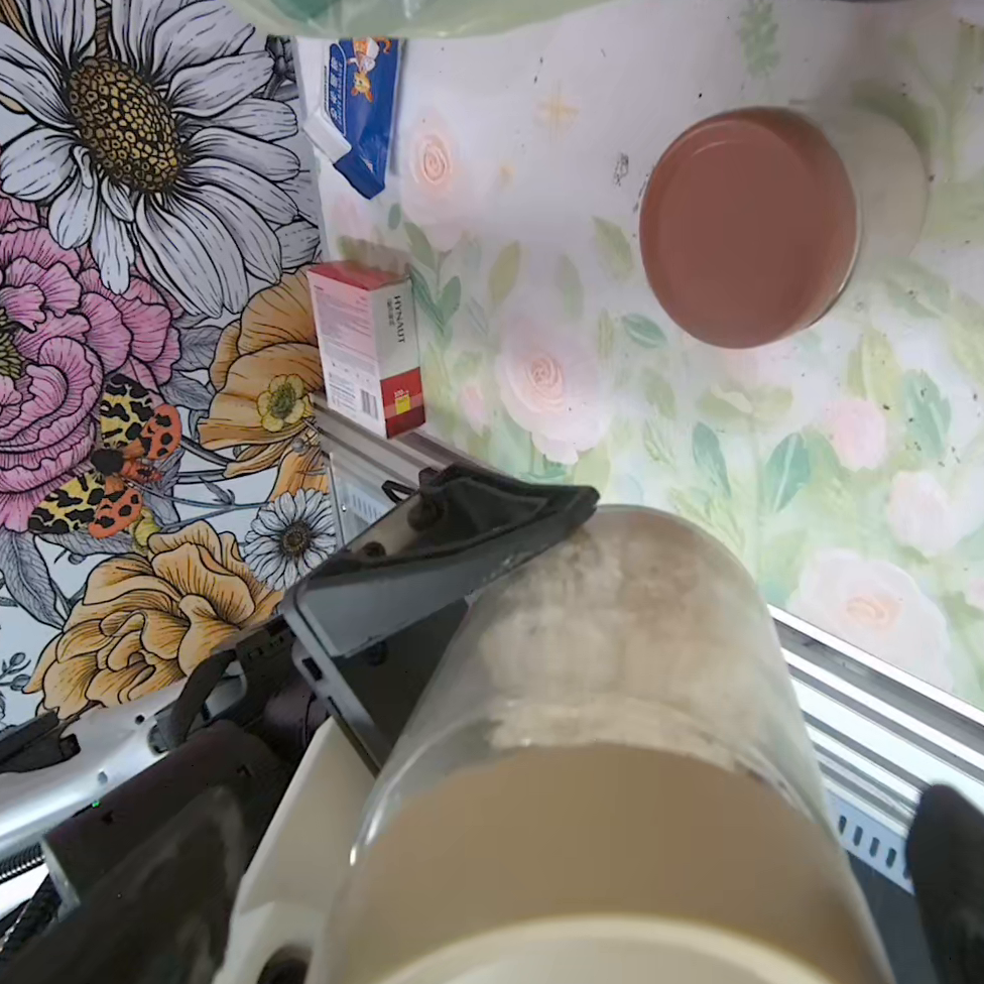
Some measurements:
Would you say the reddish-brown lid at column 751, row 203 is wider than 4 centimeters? yes
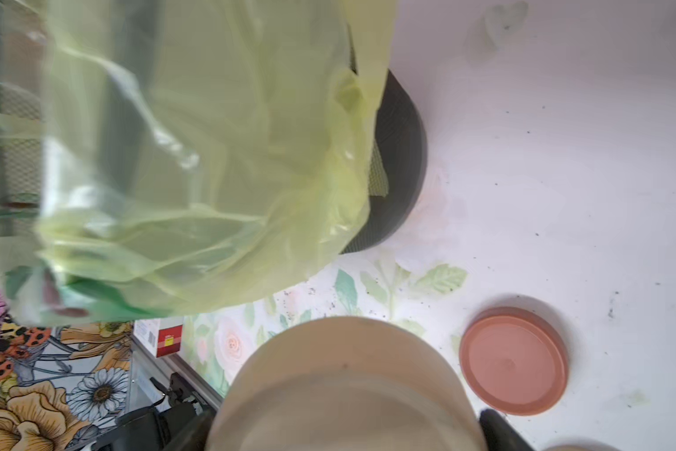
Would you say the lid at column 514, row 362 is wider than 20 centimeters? no
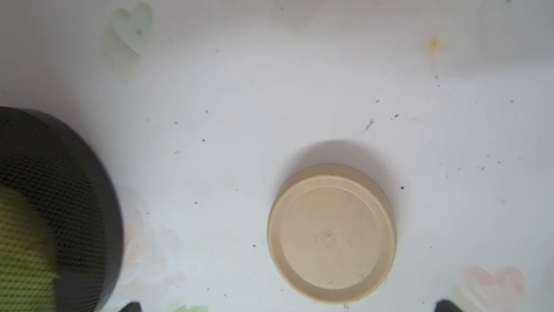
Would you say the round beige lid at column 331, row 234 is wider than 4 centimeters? yes
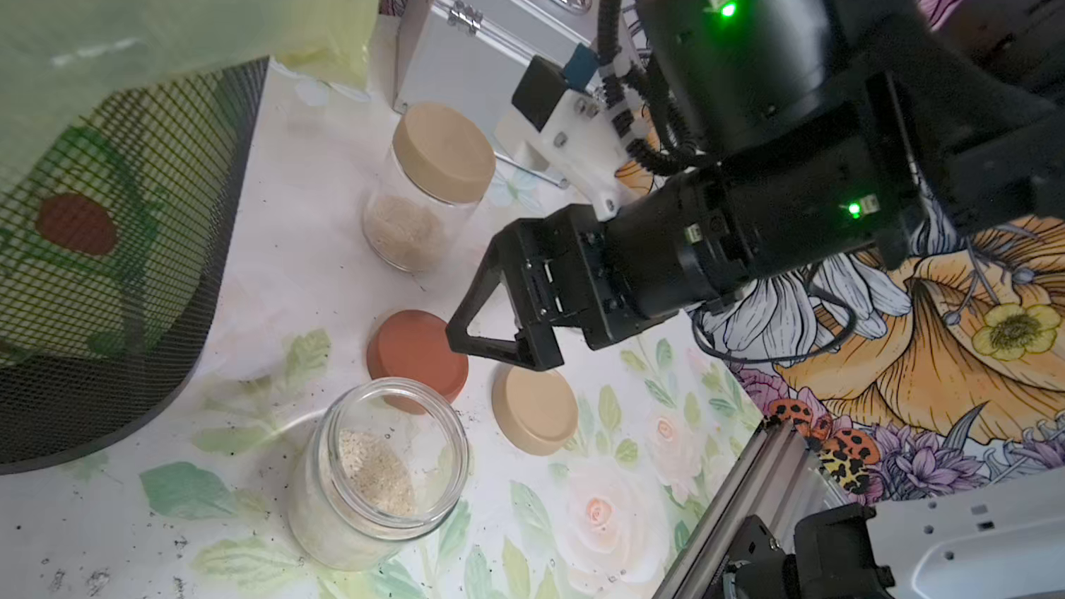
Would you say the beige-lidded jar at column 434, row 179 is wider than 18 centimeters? no
